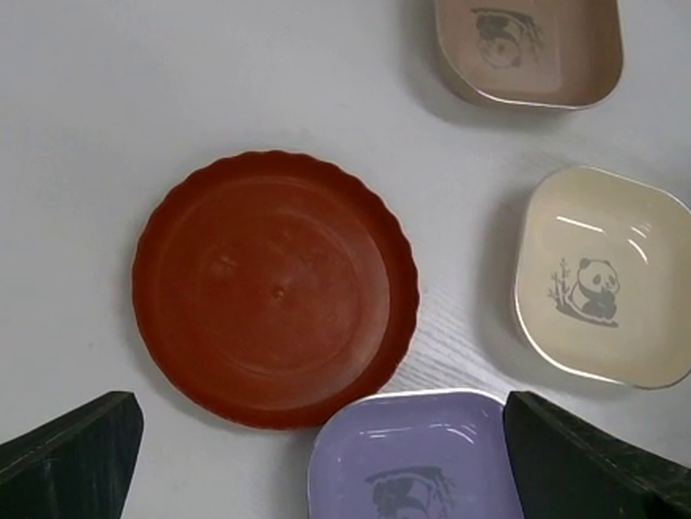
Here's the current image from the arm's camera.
To grab the cream panda plate at (x=614, y=257), should the gripper move toward the left or right side of the image?
(A) right
(B) left

(A) right

Placing a thin print of this photo face up on a lightbox and looking down, which side would the tan-brown plate at (x=530, y=37) appear on: right or left?
(A) left
(B) right

(B) right

